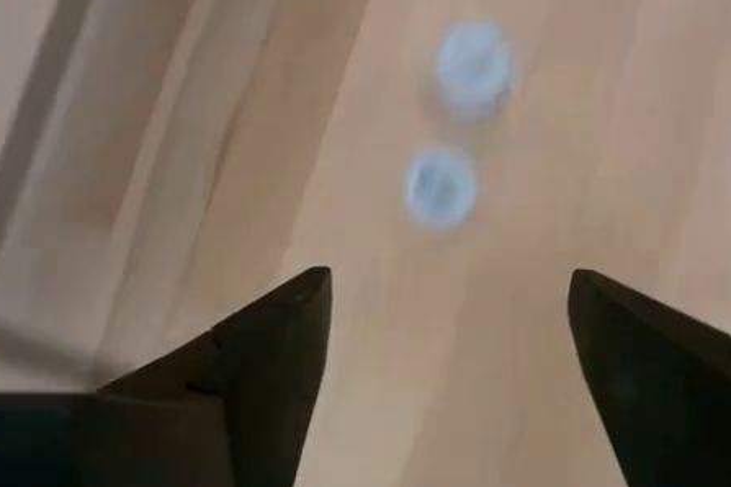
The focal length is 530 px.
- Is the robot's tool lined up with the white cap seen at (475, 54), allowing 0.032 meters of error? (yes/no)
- No.
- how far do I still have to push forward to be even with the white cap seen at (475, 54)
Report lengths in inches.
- Approx. 5.4 inches.
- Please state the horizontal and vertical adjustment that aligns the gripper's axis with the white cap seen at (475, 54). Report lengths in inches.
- Right by 0.8 inches, up by 1.6 inches.
